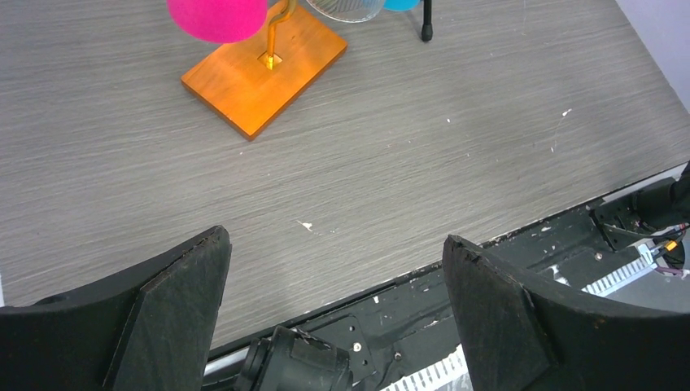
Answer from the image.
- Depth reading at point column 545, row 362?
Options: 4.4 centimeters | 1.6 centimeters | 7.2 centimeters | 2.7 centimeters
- 7.2 centimeters
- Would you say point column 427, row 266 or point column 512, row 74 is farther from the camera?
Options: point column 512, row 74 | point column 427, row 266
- point column 512, row 74
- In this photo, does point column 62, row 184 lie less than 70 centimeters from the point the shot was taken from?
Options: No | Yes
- Yes
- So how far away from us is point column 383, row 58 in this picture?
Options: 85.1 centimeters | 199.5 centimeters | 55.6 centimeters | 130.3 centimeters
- 55.6 centimeters
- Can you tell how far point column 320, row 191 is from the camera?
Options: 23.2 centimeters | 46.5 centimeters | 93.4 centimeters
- 46.5 centimeters
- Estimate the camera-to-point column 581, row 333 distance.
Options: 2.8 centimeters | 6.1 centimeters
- 6.1 centimeters
